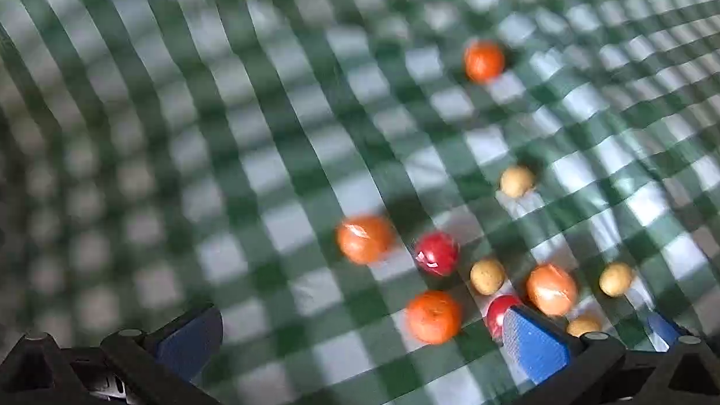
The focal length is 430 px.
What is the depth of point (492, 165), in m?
0.347
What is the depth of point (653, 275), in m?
0.292
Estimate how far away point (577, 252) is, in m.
0.311
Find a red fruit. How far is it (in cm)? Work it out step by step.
Location: (437, 253)
Edges: (416, 243), (457, 263)
Apparent size = sqrt((457 - 416)^2 + (263 - 243)^2) = 46 px
True size: about 3.3 cm
Distance = focal length * true size / apparent size = 430 * 3.3 / 46 = 30.8 cm
